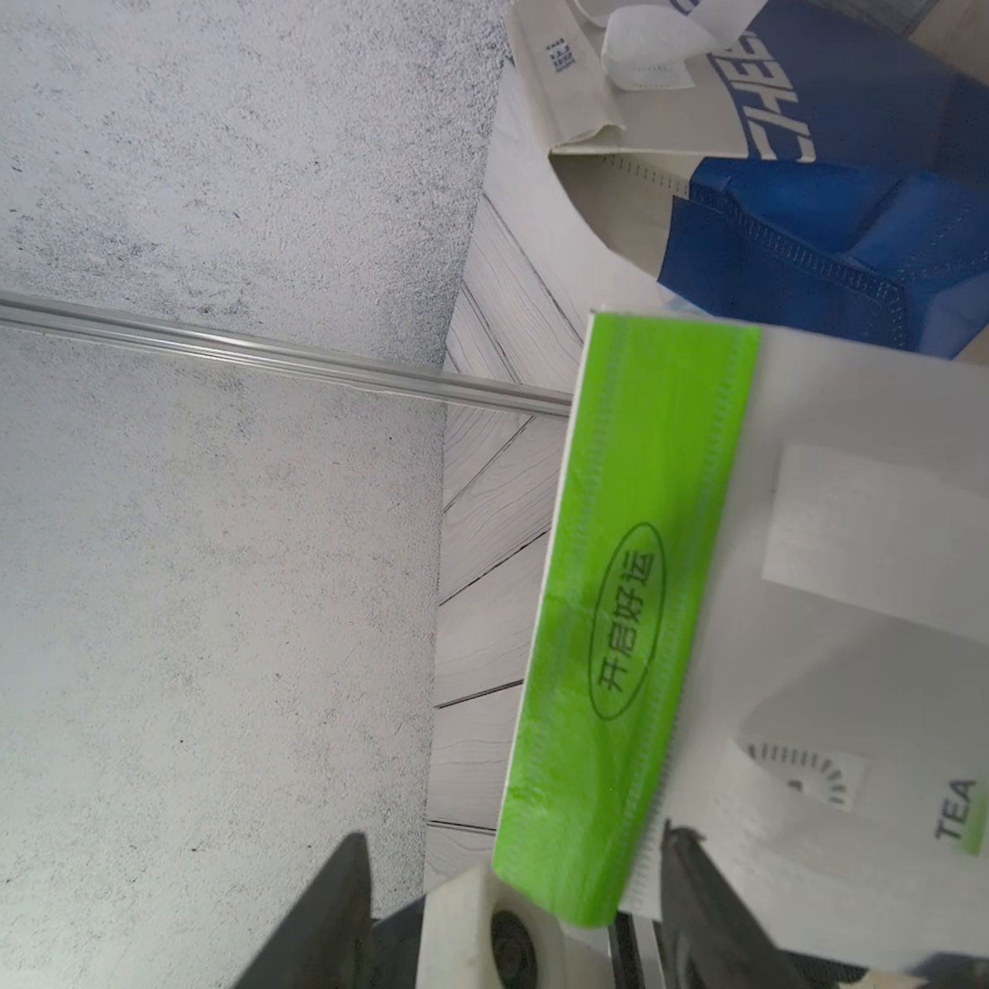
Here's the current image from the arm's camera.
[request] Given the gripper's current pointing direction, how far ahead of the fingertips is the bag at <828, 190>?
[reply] 0.225 meters
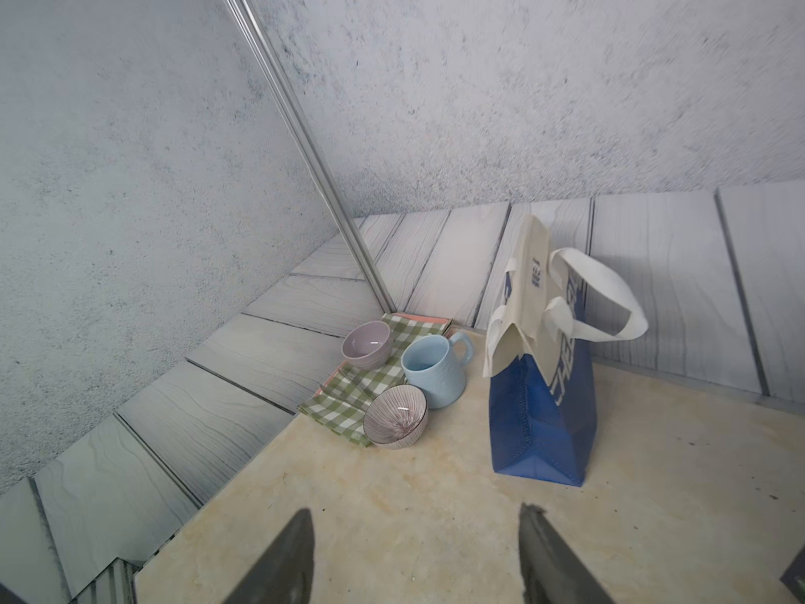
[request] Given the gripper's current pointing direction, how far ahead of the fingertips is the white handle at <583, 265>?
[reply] 0.293 meters
